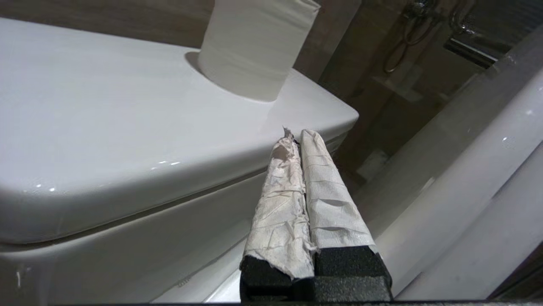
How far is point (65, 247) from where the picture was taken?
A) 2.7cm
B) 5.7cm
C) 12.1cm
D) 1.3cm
C) 12.1cm
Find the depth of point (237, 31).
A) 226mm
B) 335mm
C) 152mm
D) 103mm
A) 226mm
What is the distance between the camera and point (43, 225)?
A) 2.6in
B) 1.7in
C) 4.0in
C) 4.0in
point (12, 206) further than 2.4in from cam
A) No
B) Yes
B) Yes
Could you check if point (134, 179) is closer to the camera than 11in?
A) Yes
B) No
A) Yes
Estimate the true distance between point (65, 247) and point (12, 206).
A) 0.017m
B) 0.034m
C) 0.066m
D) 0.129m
B) 0.034m
